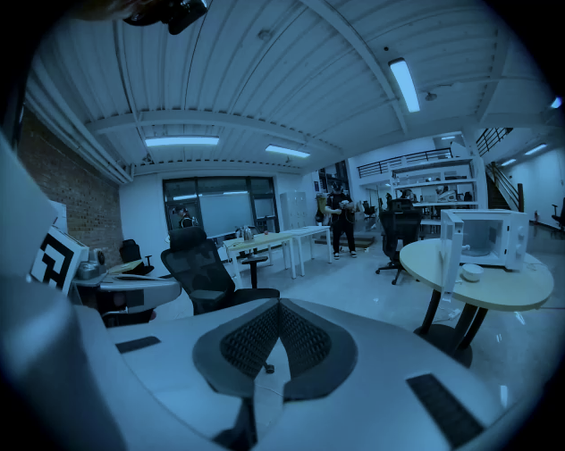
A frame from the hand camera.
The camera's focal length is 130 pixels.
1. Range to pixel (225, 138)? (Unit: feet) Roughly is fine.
8 feet
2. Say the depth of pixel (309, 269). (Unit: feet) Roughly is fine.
8 feet
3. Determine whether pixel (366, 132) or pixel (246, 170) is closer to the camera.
Pixel (366, 132)
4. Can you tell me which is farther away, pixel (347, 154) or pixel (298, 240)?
Pixel (347, 154)
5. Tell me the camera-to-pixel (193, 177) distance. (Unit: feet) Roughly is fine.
11 feet
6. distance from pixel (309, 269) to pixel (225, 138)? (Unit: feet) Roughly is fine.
11 feet
